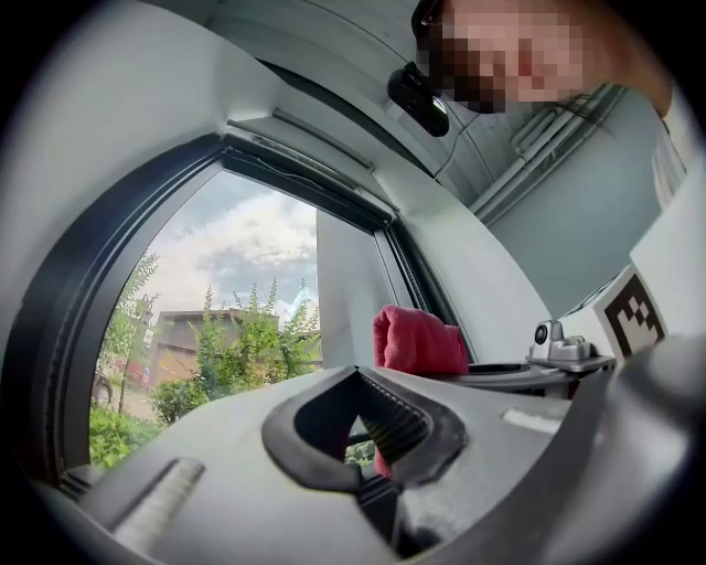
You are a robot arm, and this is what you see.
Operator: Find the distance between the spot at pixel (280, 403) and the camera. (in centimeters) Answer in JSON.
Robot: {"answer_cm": 6.1}
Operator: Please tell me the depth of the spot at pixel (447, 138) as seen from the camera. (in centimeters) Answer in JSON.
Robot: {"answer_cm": 115.4}
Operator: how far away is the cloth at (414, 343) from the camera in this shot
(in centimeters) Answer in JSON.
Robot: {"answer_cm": 10.3}
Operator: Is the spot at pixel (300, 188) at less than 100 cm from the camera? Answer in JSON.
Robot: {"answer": true}
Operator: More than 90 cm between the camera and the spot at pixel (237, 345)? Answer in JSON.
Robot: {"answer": true}
